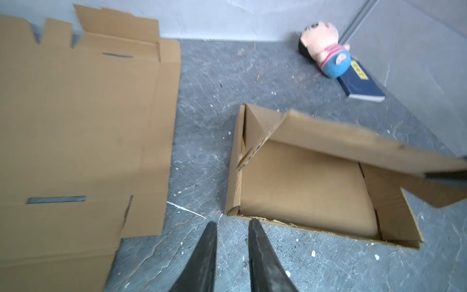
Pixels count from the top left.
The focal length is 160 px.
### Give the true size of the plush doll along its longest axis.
16.4 cm

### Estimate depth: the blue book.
49.9 cm

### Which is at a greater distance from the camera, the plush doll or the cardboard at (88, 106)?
the plush doll

